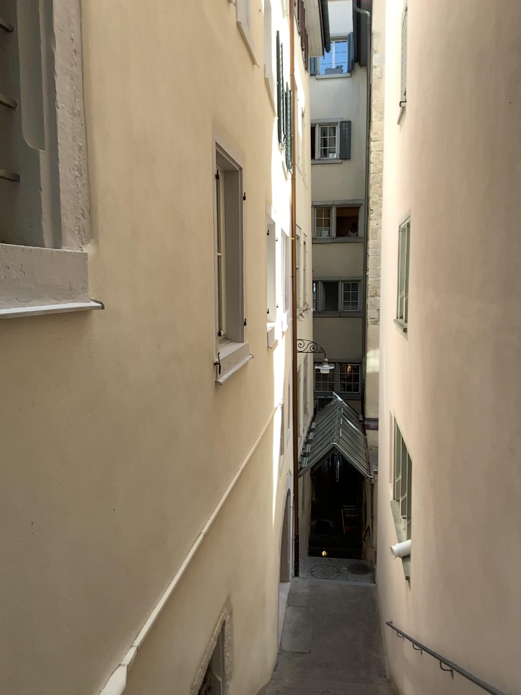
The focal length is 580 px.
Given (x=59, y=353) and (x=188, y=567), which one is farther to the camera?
(x=188, y=567)

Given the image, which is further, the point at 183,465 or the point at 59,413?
the point at 183,465

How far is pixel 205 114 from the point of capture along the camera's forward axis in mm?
3807

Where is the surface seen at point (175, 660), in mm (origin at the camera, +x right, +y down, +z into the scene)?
(-483, 1767, 3305)

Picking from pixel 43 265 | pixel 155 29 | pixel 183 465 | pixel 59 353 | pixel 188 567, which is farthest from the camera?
pixel 188 567

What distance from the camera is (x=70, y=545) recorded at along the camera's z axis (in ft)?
6.56

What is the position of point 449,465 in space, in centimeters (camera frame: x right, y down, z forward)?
(126, 79, 390)

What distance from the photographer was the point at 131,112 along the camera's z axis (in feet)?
8.09

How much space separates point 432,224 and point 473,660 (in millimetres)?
2914

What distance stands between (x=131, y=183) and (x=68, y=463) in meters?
1.21

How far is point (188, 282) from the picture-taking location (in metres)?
3.44

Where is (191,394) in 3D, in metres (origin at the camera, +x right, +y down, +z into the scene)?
(-0.42, 0.29, 3.57)

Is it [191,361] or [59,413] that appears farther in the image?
[191,361]

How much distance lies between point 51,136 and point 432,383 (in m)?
3.35

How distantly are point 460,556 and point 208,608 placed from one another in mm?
1759

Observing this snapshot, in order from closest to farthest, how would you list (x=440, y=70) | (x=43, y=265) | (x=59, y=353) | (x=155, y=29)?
(x=43, y=265)
(x=59, y=353)
(x=155, y=29)
(x=440, y=70)

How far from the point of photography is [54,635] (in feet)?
6.22

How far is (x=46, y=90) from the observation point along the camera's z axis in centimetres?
184

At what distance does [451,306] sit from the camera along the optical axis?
3.80m

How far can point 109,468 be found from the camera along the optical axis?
231 centimetres

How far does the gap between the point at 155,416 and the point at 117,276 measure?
0.81 metres

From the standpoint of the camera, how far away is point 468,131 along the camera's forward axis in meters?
3.45

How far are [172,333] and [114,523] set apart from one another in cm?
108
